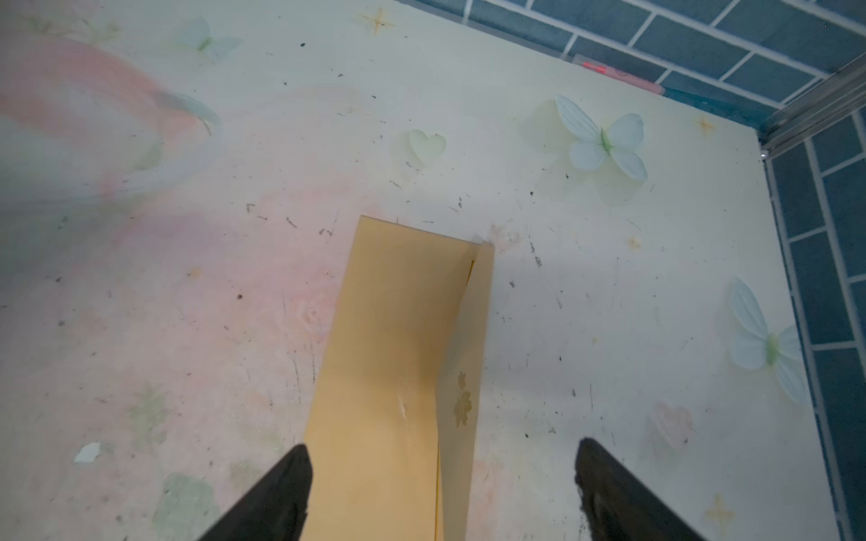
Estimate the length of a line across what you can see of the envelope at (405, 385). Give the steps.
Actual size ≈ 11.3 cm
Edge pixels: (317, 376), (479, 394)
Apparent size = sqrt((479 - 317)^2 + (394 - 376)^2) = 163 px
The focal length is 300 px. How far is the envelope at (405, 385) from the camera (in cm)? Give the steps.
Distance from the camera = focal length * actual size / apparent size = 300 * 11.3 / 163 = 20.8 cm
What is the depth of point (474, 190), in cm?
26.8
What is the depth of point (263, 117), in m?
0.247
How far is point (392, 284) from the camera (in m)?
0.230
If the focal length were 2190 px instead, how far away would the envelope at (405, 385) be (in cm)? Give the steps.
Distance from the camera = focal length * actual size / apparent size = 2190 * 11.3 / 163 = 151.8 cm
